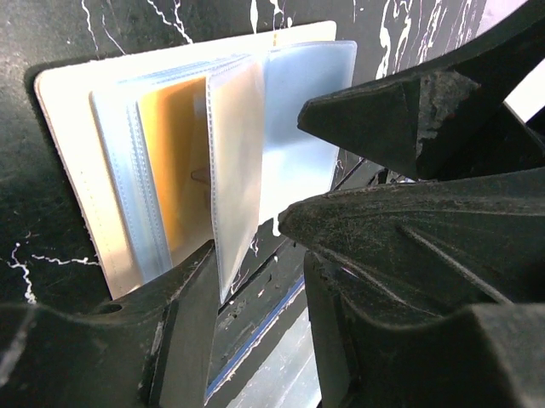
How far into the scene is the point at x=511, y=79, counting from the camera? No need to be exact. The camera is 14 centimeters from the point at x=511, y=79.
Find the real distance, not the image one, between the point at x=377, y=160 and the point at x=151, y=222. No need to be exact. They're about 11 centimeters apart.
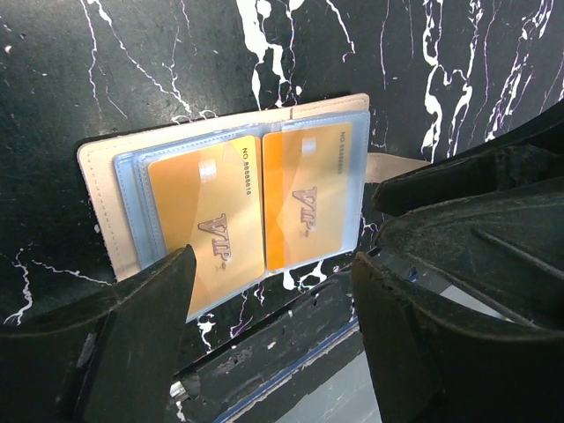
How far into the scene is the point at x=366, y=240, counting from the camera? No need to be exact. The camera is 28 centimeters from the point at x=366, y=240.
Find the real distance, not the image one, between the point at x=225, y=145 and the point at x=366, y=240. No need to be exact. They're about 16 centimeters apart.
